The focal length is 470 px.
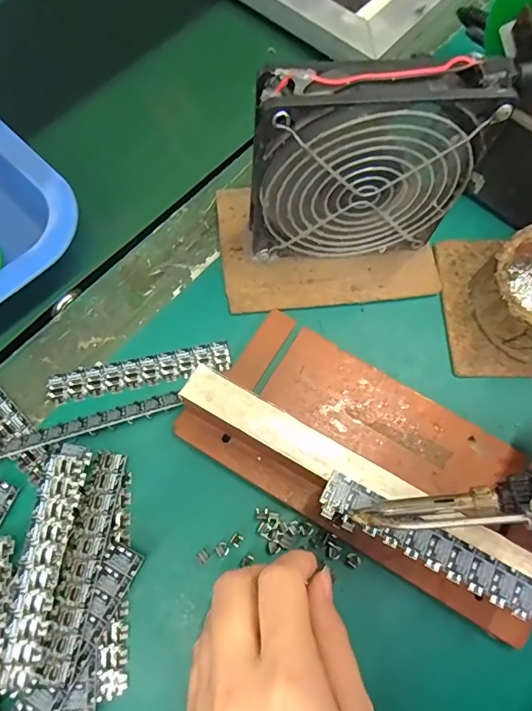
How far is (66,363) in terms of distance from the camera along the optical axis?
11.30 inches

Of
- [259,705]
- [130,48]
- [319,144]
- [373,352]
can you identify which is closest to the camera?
[259,705]

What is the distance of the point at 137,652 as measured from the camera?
23.1cm

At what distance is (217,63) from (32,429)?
333 millimetres

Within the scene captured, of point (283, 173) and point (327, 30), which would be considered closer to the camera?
point (283, 173)

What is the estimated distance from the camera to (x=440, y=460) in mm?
273

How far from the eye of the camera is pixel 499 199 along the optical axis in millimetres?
335

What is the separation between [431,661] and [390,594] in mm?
40

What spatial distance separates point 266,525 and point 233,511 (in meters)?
0.020

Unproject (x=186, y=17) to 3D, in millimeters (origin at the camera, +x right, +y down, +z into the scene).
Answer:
(-72, -306, 436)

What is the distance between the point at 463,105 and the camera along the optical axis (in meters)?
0.220

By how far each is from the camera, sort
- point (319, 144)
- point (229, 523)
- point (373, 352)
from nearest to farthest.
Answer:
point (319, 144)
point (229, 523)
point (373, 352)

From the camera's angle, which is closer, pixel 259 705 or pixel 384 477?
pixel 259 705

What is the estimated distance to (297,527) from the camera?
0.840ft

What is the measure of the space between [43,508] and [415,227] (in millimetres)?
269

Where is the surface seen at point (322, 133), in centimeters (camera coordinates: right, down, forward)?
(2.6, -10.2, 22.0)

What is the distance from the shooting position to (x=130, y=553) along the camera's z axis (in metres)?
0.234

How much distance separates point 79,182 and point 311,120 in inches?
8.55

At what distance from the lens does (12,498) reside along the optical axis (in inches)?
9.82

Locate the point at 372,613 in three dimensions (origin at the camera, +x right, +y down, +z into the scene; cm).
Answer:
(5.7, 13.8, 24.7)

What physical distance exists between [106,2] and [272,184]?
1.058ft

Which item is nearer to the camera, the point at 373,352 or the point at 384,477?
the point at 384,477

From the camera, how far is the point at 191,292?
1.017 ft
